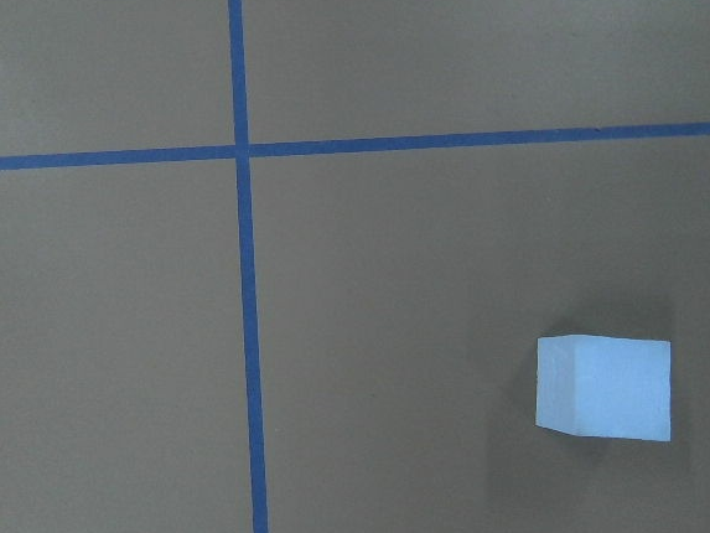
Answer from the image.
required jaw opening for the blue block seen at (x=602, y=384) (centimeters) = 7.9
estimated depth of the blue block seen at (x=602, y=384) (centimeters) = 34.6
